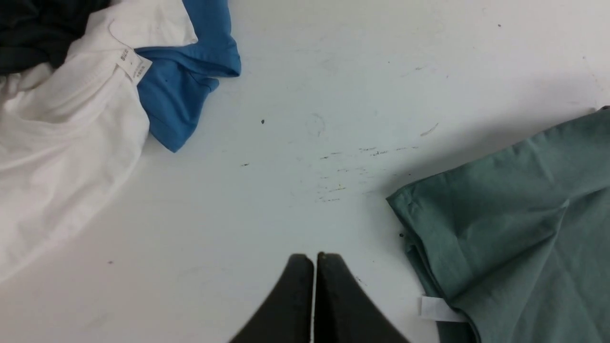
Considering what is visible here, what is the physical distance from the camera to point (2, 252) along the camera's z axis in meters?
0.340

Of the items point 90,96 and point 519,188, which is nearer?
point 90,96

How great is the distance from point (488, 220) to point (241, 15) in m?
0.326

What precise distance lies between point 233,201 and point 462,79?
28.3cm

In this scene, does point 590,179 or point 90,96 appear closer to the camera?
point 90,96

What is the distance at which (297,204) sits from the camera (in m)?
0.417

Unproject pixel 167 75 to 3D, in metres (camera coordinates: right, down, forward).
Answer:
(-0.126, -0.092, 0.389)

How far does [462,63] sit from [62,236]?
0.434 metres

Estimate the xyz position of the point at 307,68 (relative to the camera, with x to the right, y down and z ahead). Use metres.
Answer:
(0.000, -0.112, 0.445)

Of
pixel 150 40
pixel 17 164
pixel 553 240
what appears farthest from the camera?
pixel 553 240

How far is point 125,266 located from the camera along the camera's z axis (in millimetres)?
377

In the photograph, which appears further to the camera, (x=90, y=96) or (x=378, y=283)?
(x=378, y=283)

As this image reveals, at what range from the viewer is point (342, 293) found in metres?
0.091

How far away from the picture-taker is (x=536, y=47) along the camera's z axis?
0.504 meters

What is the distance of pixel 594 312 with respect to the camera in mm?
454

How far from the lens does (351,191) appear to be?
43.0 centimetres

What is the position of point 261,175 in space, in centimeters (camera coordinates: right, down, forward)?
(-4.4, -0.2, 41.6)

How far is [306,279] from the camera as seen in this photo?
0.321ft

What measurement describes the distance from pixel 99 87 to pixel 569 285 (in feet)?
1.600

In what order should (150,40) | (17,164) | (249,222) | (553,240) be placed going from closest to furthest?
(17,164) → (150,40) → (249,222) → (553,240)

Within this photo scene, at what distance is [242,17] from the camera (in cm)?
44.2

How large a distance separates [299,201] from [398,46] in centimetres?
20.5

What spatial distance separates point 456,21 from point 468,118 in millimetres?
115
